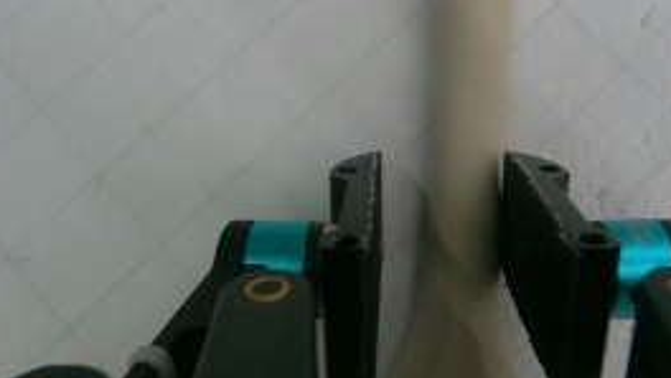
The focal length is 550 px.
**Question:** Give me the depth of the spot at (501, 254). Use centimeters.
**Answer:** 9.3

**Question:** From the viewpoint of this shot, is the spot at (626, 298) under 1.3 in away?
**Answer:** No.

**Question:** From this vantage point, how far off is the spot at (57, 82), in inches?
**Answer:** 4.7

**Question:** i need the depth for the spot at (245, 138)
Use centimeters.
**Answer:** 11.6

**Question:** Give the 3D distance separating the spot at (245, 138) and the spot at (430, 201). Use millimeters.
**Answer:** 41

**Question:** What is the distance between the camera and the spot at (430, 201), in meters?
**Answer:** 0.101

